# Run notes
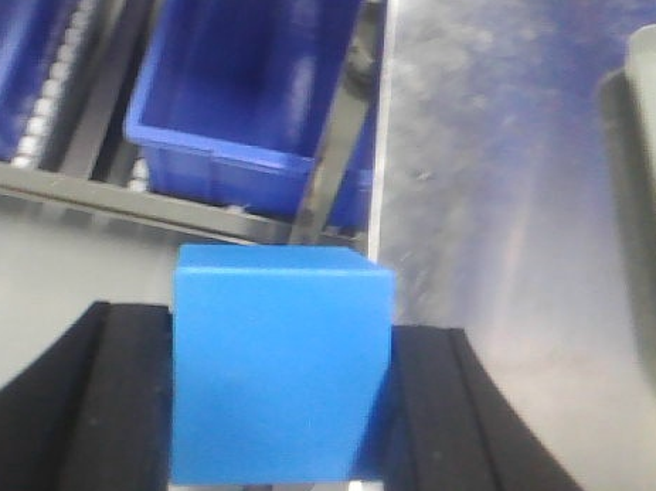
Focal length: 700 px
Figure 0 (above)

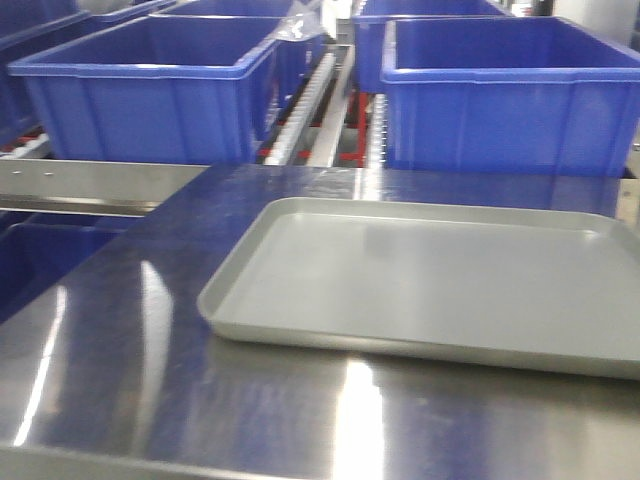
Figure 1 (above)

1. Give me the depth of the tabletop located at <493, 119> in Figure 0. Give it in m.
0.393
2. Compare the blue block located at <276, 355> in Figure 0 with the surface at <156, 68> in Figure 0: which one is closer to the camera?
blue block located at <276, 355> in Figure 0
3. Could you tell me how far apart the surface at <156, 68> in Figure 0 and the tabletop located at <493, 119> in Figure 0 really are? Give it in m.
0.630
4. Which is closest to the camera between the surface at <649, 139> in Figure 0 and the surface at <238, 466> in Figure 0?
surface at <238, 466> in Figure 0
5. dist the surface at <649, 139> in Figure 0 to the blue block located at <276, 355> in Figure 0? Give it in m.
0.345
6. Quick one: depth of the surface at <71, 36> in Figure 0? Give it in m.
1.158
